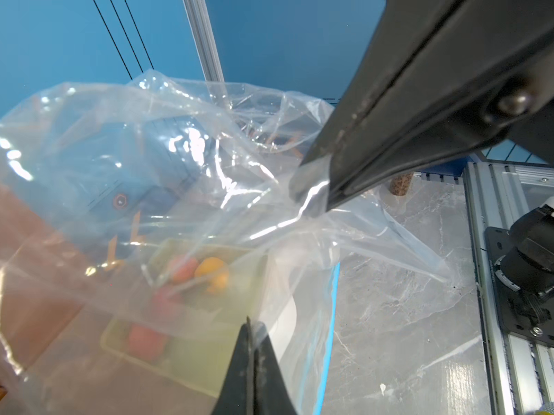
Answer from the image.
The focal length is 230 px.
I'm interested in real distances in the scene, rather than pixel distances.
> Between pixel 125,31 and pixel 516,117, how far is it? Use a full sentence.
In the real scene, pixel 516,117 and pixel 125,31 are separated by 67.8 cm, point to point.
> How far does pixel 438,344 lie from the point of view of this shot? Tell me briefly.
The range from the camera to pixel 438,344 is 39.2 cm.
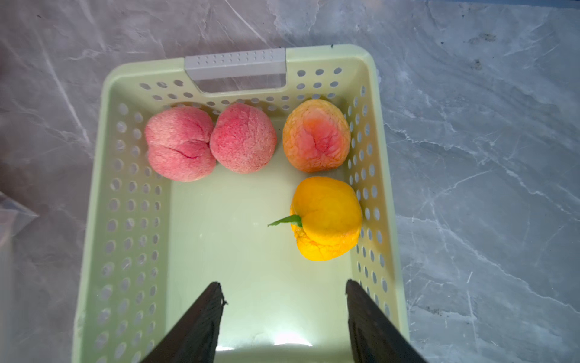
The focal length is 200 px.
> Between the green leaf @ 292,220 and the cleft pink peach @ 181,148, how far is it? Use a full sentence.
In the real scene, the cleft pink peach @ 181,148 and the green leaf @ 292,220 are separated by 11.1 cm, point to point.
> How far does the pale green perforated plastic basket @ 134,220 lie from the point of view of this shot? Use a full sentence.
The range from the camera to the pale green perforated plastic basket @ 134,220 is 17.8 cm.
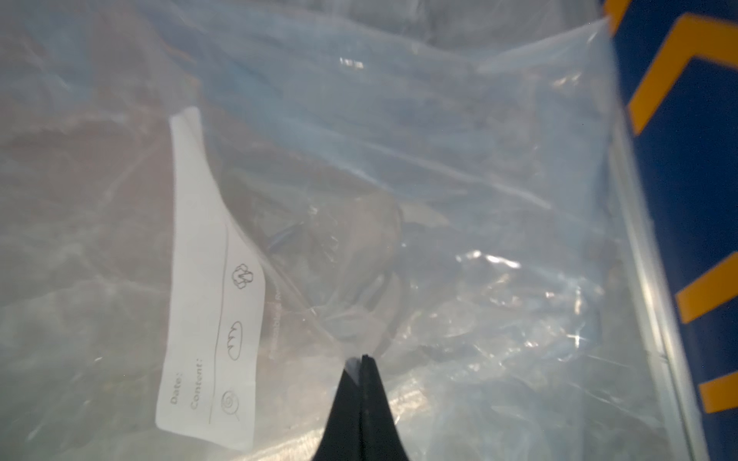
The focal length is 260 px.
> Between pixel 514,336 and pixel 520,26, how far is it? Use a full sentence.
In the real scene, pixel 520,26 and pixel 514,336 are separated by 18.7 cm, point to point.
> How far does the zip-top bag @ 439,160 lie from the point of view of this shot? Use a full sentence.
The range from the camera to the zip-top bag @ 439,160 is 16.0 cm.
